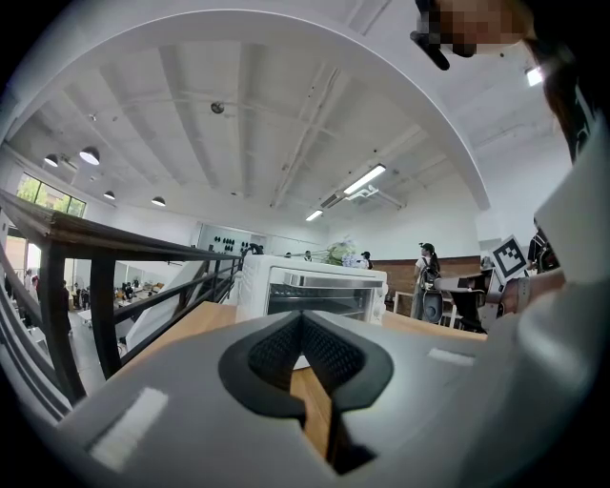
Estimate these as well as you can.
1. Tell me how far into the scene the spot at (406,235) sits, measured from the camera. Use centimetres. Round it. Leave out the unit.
321
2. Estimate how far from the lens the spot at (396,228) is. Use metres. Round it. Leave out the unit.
3.54
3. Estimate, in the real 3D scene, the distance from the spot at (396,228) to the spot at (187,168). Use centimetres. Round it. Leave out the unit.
680
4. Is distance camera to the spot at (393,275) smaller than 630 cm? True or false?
true
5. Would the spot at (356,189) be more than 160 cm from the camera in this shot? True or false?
true
